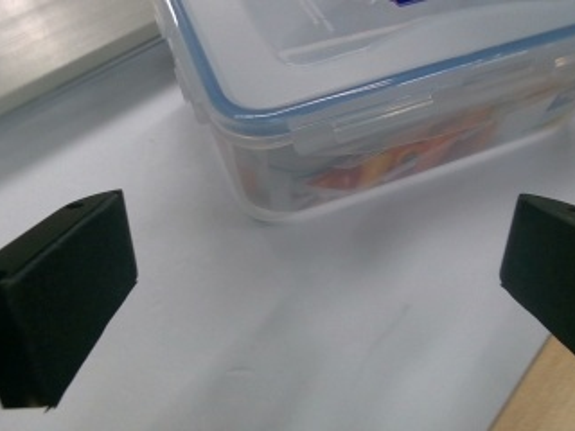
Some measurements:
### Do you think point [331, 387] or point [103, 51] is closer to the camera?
Looks like point [331, 387].

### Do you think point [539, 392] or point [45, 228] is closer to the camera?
Looks like point [45, 228].

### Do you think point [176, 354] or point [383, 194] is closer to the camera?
Looks like point [176, 354].

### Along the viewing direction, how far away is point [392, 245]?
That's 16.8 cm.

